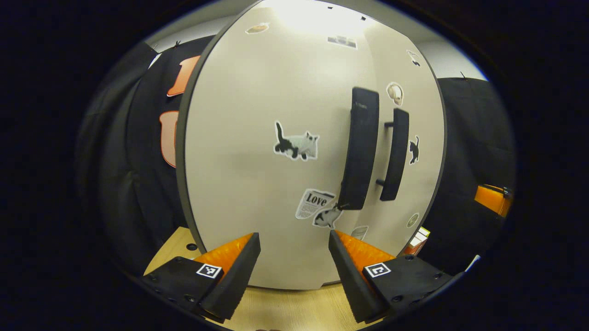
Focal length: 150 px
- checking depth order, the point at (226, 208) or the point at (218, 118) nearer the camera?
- The point at (218, 118).
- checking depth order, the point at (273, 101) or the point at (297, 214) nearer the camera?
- The point at (273, 101).
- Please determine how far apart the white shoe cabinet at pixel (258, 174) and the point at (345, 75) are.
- Approx. 204 millimetres.
